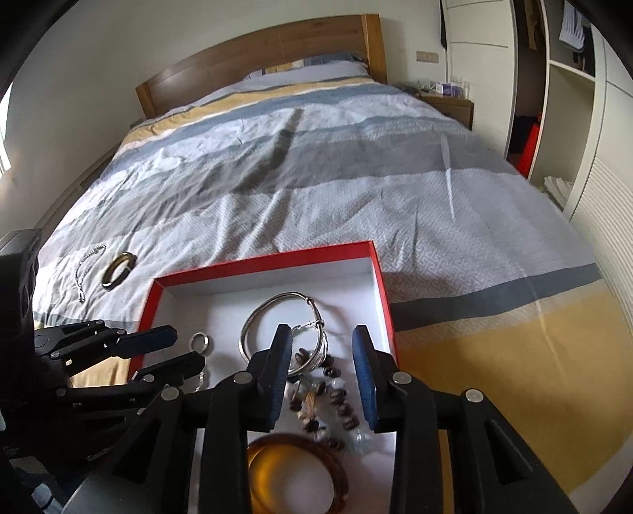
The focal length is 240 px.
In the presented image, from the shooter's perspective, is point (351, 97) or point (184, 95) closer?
point (351, 97)

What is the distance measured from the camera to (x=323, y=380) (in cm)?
15.0

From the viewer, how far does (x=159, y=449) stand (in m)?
0.04

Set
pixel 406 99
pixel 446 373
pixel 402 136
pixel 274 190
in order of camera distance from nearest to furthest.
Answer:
pixel 446 373 → pixel 274 190 → pixel 402 136 → pixel 406 99

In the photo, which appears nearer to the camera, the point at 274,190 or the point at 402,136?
the point at 274,190

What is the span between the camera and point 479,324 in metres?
0.15

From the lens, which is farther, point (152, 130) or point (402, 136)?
point (152, 130)

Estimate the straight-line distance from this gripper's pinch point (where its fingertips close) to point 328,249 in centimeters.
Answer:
6.9

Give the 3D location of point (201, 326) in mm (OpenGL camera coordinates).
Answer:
(-108, -51, -195)

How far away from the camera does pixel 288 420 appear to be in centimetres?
13.8

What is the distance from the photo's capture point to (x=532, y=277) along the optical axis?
156 mm

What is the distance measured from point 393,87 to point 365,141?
0.67m

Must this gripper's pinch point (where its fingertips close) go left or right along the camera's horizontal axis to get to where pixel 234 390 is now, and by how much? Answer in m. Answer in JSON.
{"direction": "left", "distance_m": 0.030}

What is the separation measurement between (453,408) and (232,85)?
163.3 cm

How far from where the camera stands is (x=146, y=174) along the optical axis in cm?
56.1

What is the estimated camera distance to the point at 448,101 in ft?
3.49

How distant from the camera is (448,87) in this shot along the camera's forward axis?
1.06m

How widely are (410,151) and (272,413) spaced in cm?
37.0

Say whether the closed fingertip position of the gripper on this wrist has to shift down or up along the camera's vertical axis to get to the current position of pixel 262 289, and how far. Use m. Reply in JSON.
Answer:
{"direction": "up", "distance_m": 0.020}

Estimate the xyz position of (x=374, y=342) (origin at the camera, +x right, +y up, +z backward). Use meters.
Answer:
(0.036, -0.051, -0.162)

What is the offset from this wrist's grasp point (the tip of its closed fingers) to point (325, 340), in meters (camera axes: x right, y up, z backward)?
(0.001, -0.013, -0.036)

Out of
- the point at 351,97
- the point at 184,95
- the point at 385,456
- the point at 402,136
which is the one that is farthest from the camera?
the point at 184,95

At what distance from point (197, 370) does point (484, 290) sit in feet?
0.73

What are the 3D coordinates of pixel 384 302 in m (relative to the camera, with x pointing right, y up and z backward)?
(0.037, -0.020, -0.143)

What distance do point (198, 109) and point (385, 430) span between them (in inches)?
61.56

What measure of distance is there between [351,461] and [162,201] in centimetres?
47.8

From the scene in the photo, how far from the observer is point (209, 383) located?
0.537 ft
